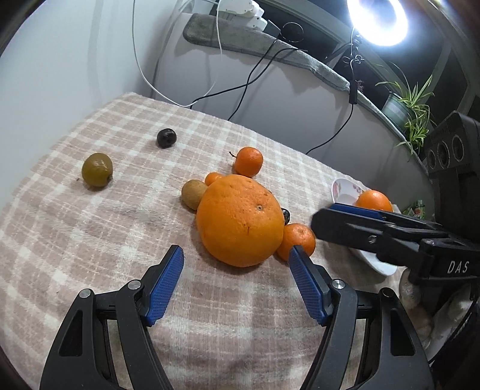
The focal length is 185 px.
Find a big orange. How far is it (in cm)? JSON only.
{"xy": [241, 220], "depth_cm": 12.1}
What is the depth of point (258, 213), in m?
0.127
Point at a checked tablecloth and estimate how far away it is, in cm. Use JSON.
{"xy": [89, 240], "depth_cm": 10.8}
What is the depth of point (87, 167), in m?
0.124
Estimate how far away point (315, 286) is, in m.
0.072
